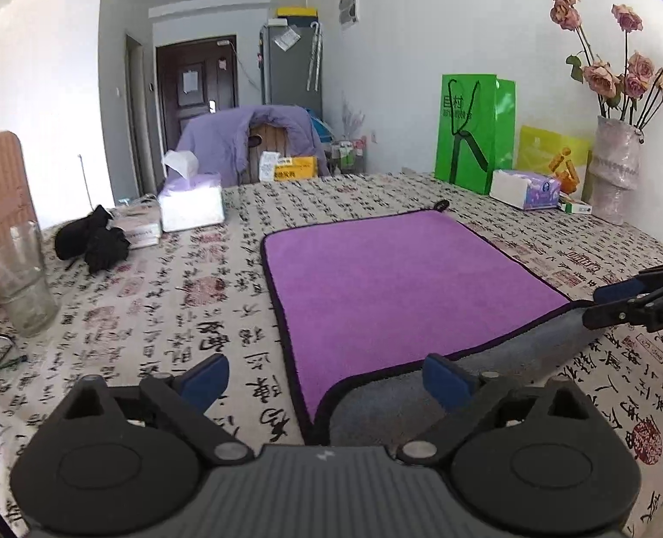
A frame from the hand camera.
- I want to know how far the tissue box at (192, 197) is from the camera. Measure in cm. Reply in plain English.
- About 44.4 centimetres.
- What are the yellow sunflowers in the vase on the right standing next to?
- The flowers in the vase are dusty pink and look like roses, not yellow sunflowers, and they stand next to a yellow bag.
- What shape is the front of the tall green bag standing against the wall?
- Its front is roughly rectangular.
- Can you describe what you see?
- A cloth with a dark border lies partly folded on a table covered in a character-print tablecloth, with bags, tissues and a vase of flowers around it and gripper jaws in the foreground.
